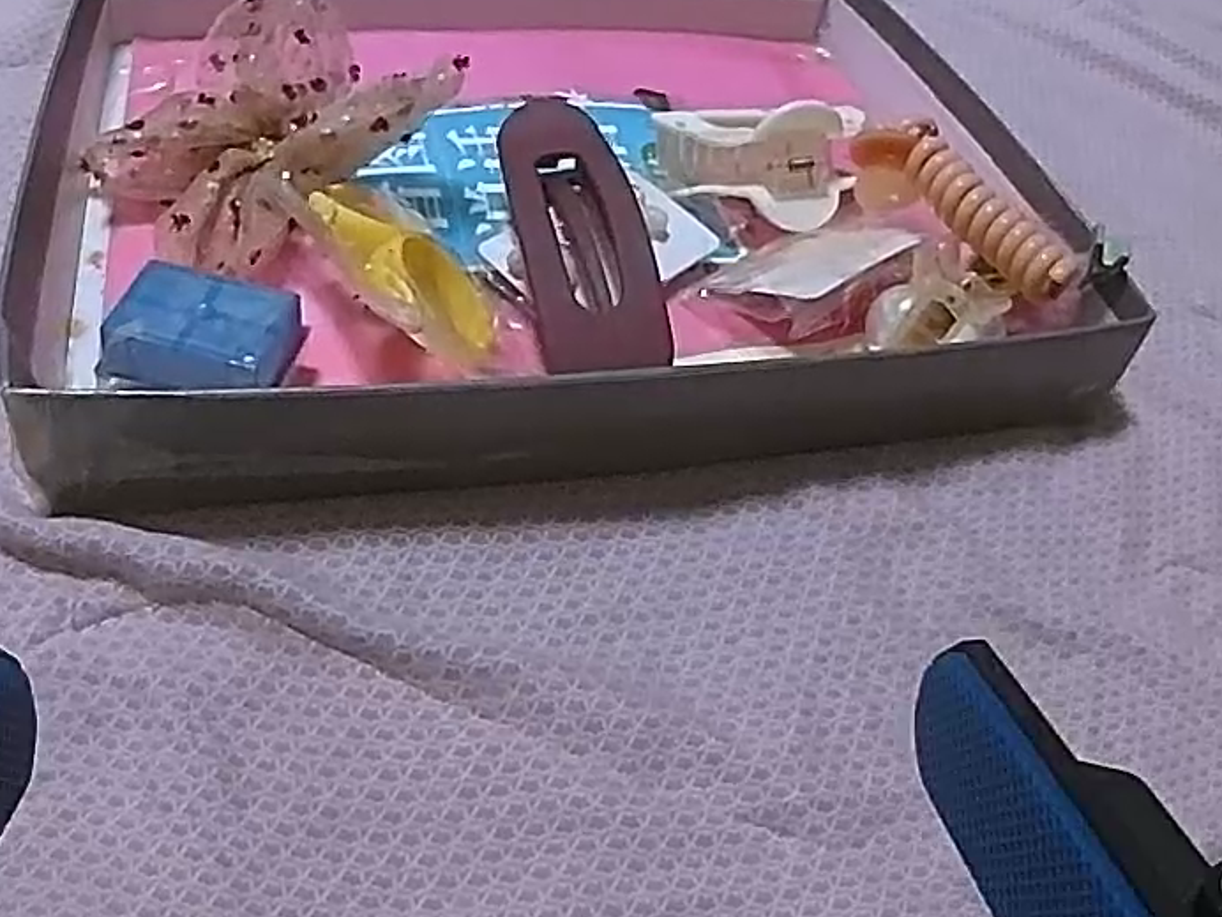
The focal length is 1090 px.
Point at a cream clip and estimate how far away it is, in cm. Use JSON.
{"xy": [756, 147], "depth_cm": 31.6}
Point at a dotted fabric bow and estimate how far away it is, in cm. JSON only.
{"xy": [248, 129], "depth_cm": 30.8}
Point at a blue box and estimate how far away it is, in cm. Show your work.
Position in the image: (200, 333)
Edges: (104, 323), (308, 335)
Size in the image = sqrt((308 - 104)**2 + (335 - 323)**2) = 204 px
True size ~ 4.9 cm
Depth = focal length * true size / size in the image = 1090 * 4.9 / 204 = 26.2 cm
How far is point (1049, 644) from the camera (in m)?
0.236
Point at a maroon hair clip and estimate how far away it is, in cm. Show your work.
Position in the image: (580, 239)
Edges: (516, 249), (644, 222)
Size in the image = sqrt((644 - 516)**2 + (249 - 222)**2) = 131 px
True size ~ 3.5 cm
Depth = focal length * true size / size in the image = 1090 * 3.5 / 131 = 29.1 cm
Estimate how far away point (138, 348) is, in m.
0.243
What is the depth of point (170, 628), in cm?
22.1
